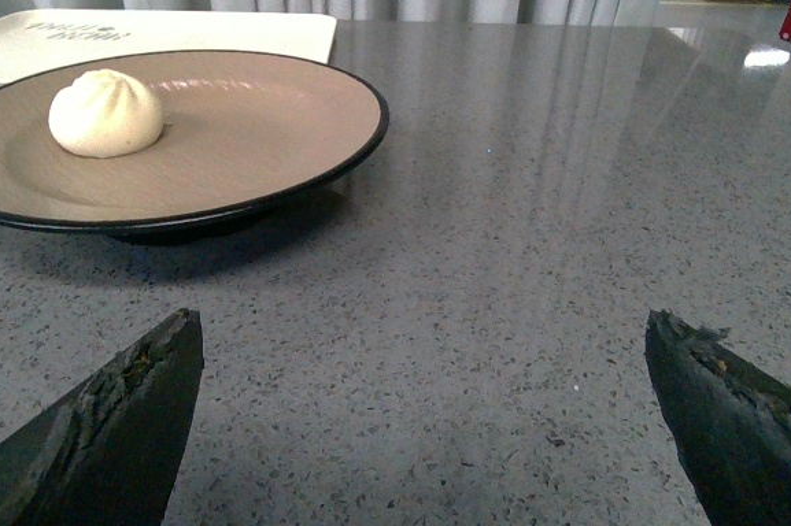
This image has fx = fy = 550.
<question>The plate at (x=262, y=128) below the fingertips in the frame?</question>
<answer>no</answer>
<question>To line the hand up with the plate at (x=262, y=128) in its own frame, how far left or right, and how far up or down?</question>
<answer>73 mm left; 56 mm down</answer>
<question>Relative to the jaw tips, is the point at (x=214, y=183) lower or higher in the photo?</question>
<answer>higher</answer>
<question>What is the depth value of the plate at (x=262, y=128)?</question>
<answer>330 mm</answer>
